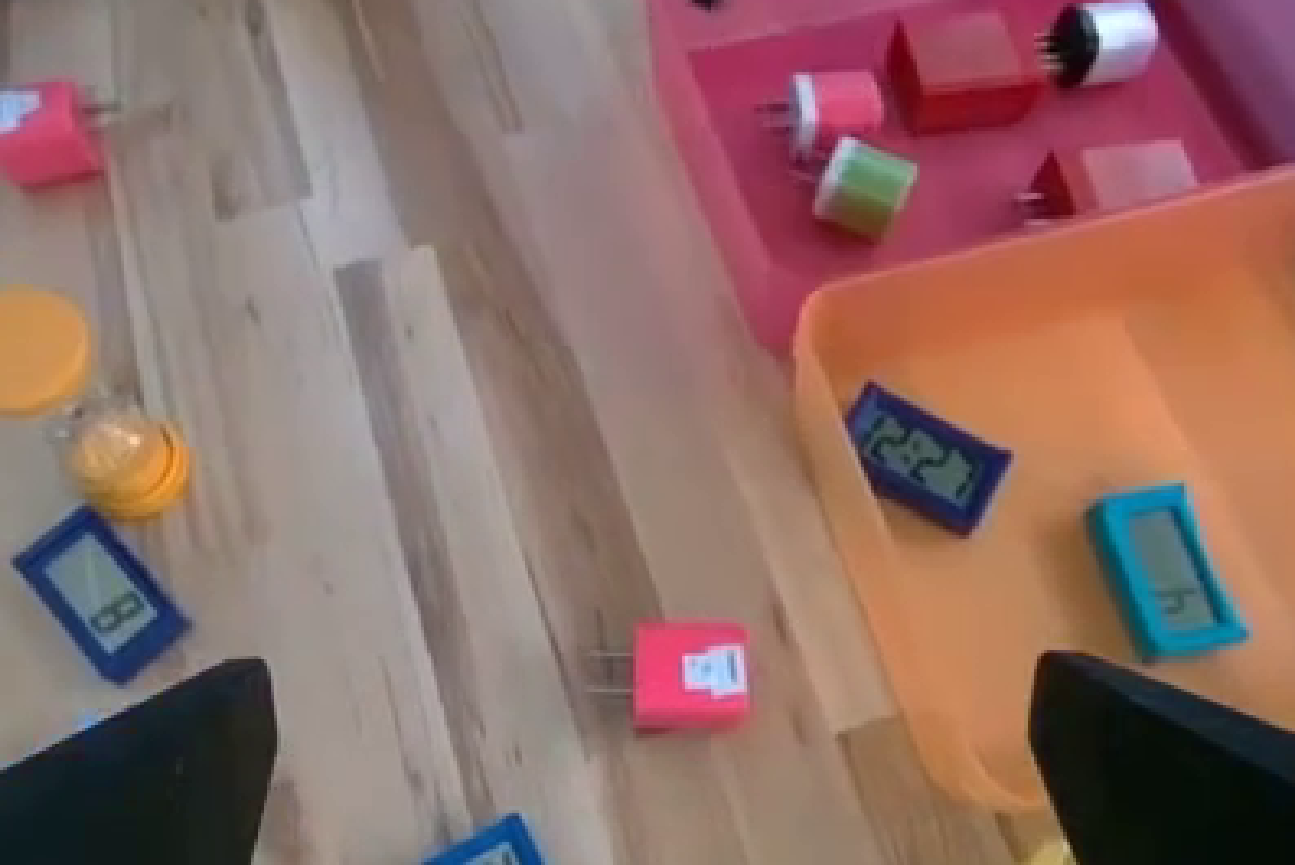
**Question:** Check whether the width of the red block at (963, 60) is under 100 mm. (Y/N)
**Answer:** Y

